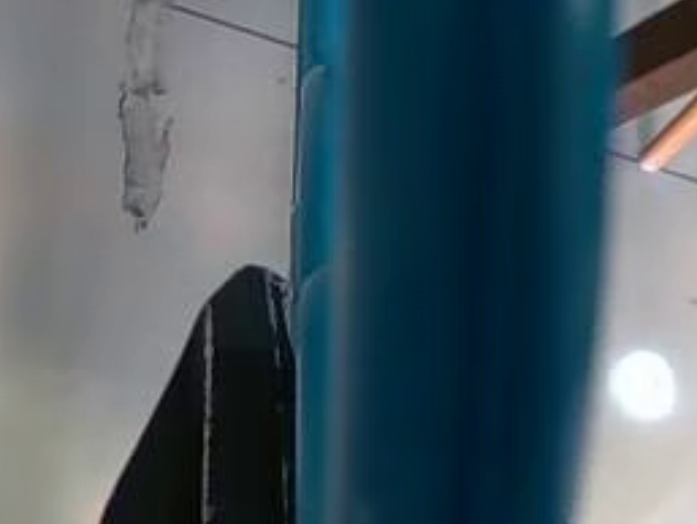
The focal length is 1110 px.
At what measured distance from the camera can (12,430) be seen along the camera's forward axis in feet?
2.329

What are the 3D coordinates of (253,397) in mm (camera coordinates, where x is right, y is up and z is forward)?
(-7, -10, 84)

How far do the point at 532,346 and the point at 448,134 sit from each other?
0.012 meters

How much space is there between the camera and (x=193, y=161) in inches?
32.18

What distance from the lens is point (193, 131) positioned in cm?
82.4

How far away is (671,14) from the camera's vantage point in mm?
721

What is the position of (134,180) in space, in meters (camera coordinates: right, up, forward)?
(-0.154, 0.059, 0.789)

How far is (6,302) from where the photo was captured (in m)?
0.725

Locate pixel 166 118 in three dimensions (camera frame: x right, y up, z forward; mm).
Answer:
(-135, 107, 814)

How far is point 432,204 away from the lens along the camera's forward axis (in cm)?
5.6

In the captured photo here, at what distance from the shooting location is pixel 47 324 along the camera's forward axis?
73.6 cm

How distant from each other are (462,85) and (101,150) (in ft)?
2.472

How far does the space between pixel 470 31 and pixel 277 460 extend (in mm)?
37

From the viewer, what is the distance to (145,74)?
81.5cm

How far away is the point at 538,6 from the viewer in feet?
0.178
